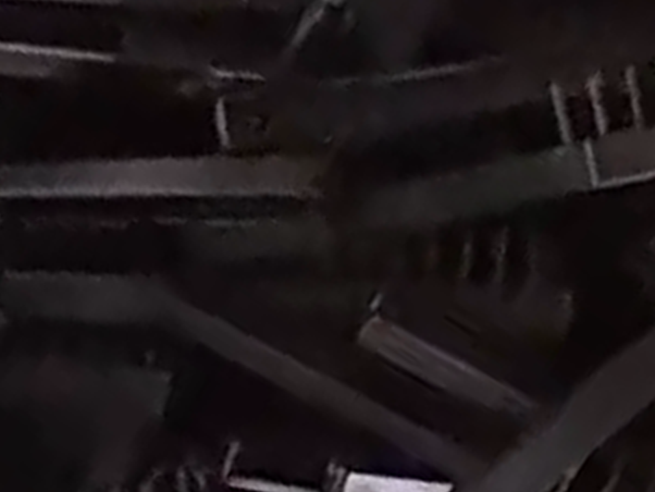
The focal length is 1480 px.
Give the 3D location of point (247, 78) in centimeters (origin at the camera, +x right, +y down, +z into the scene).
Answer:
(-2.4, -5.0, 44.1)

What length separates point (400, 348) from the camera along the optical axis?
39.5cm

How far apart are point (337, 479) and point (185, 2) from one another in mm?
149

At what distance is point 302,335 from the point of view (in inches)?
17.06

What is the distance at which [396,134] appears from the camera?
41.9 centimetres

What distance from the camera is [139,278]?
1.444 feet

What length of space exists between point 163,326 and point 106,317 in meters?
0.017

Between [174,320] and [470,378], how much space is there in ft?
0.320

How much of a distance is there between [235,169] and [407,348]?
6.9 centimetres

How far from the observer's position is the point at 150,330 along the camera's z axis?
17.24 inches

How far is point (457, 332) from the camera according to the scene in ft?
1.281

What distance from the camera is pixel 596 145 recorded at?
396 millimetres

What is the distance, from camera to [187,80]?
0.443 m

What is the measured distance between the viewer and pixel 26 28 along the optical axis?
43.2 centimetres

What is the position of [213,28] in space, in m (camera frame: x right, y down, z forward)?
(-0.034, -0.065, 0.441)

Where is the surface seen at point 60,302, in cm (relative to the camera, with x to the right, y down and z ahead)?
(-7.9, 1.7, 43.8)

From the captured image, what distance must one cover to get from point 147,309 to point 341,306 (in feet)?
0.190
